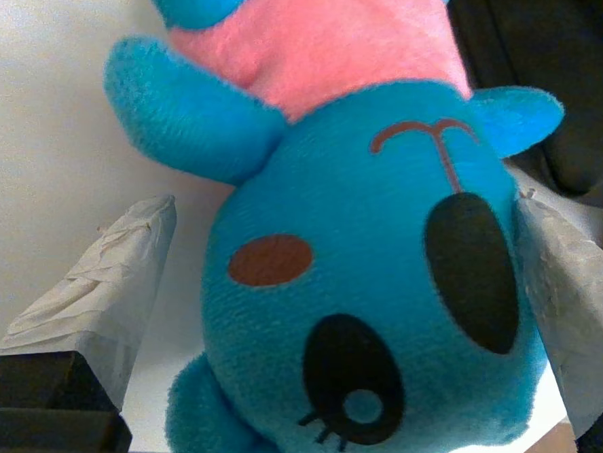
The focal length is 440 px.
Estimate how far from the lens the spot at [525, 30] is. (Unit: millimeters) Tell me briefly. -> Approximately 234 mm.
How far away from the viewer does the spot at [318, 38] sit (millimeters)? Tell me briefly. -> The camera is 124 mm from the spot at [318, 38].
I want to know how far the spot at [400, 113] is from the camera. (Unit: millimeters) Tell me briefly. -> 110 mm or so.
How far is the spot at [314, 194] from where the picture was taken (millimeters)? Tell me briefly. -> About 105 mm from the camera.
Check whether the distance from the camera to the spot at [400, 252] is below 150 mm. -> yep
